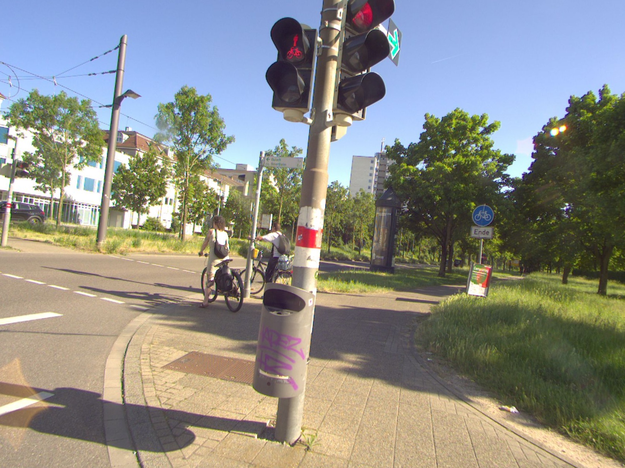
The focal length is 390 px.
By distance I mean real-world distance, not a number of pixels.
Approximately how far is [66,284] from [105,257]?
6.71 metres

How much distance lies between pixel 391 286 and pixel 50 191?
3996 cm

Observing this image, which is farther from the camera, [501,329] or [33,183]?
[33,183]

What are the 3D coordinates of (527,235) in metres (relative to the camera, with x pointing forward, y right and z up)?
(27.51, 15.81, -0.12)

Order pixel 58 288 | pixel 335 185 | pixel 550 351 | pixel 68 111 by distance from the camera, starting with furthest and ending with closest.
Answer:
pixel 335 185, pixel 68 111, pixel 58 288, pixel 550 351

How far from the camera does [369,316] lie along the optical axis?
826 centimetres

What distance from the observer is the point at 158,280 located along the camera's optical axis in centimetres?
1062

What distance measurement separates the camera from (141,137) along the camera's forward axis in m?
68.7

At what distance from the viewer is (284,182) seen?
1273 inches

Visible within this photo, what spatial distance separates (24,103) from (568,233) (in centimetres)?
3212

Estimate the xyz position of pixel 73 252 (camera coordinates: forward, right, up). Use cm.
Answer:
(1476, -887, -67)

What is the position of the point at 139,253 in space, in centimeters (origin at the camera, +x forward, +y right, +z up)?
(1692, -739, -82)

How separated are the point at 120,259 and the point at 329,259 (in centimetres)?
2334

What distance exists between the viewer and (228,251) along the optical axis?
24.8ft

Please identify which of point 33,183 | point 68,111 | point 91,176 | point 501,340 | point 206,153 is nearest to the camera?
point 501,340

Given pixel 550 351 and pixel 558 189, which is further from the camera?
pixel 558 189

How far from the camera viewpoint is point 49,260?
11686mm

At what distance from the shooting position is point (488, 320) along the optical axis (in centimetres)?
732

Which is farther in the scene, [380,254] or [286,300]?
[380,254]

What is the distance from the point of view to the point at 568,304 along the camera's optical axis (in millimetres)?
10858

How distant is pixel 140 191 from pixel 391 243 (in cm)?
3694

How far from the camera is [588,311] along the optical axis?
10.4 meters

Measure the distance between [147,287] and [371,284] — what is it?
783 cm
